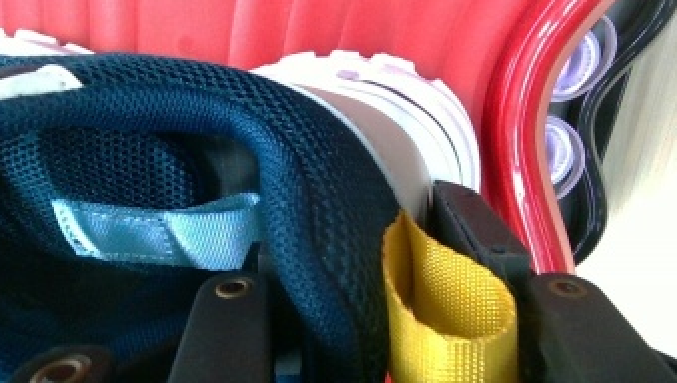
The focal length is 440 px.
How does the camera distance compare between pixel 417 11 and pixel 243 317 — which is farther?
pixel 417 11

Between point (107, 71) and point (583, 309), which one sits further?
point (107, 71)

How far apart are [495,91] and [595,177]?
0.22 metres

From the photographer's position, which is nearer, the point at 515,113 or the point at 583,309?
the point at 583,309

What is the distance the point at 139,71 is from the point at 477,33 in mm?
114

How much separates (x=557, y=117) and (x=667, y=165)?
5.61 inches

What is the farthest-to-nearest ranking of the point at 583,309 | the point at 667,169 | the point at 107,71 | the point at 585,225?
the point at 667,169 > the point at 585,225 > the point at 107,71 > the point at 583,309

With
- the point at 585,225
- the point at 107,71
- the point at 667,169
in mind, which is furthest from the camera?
the point at 667,169

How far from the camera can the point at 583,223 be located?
1.058 feet

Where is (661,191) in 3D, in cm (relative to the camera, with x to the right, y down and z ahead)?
(28.3, 0.0, 38.0)

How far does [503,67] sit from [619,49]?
0.21 metres

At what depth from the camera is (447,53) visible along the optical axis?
15.5 cm

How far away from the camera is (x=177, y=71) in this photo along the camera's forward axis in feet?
0.28

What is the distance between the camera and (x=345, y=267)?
0.251 ft

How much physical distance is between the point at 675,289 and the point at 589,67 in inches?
9.41

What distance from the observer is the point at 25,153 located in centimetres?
8.8

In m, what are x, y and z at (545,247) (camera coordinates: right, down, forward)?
(0.071, 0.019, 0.150)

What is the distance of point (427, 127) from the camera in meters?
0.14

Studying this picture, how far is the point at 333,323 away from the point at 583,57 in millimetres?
289

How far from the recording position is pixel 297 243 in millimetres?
77

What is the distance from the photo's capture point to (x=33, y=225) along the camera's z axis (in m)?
0.10

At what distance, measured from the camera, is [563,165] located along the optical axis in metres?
0.31

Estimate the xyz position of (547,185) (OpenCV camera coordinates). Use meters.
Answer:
(0.072, -0.002, 0.150)
